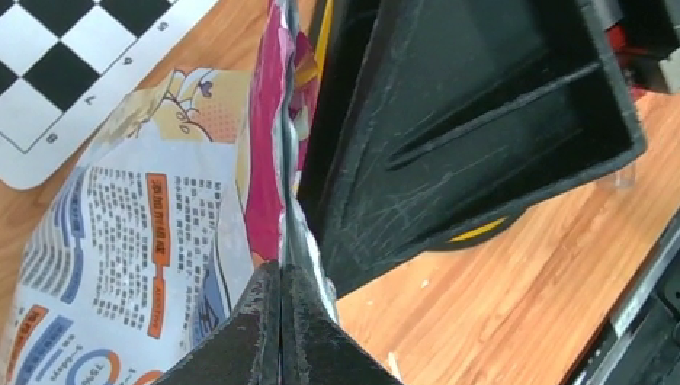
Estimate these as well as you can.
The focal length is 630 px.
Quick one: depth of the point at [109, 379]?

254 millimeters

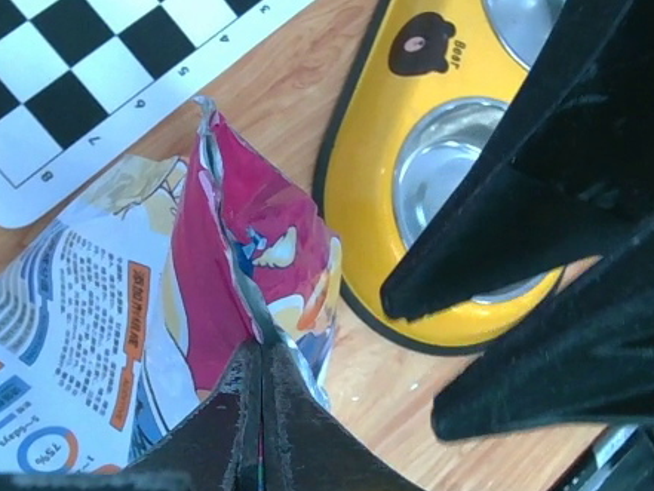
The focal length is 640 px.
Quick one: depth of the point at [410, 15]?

460 millimeters

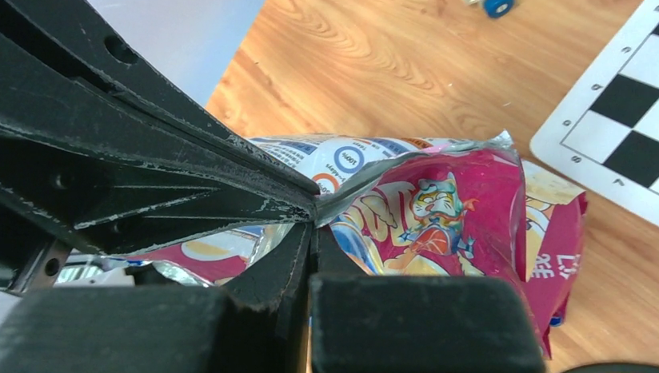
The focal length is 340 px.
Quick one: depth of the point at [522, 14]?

348 millimeters

